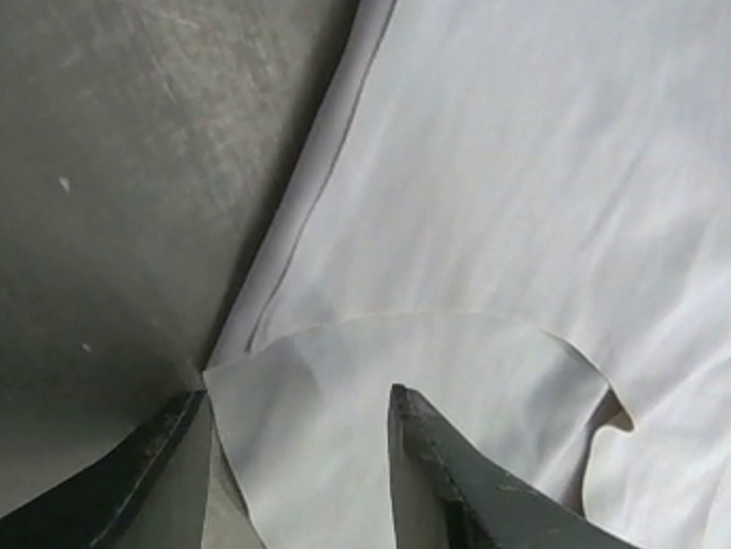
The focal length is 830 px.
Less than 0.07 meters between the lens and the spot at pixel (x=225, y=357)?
no
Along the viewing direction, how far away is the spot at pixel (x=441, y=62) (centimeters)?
15.5 centimeters, roughly.
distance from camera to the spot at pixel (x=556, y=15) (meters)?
The spot at pixel (x=556, y=15) sits about 0.169 meters away.
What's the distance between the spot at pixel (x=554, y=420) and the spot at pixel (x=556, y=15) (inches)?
They're about 4.0 inches apart.
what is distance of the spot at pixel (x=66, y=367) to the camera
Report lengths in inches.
It's about 5.1 inches away.
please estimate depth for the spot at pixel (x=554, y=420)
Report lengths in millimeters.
Roughly 216 millimeters from the viewpoint.
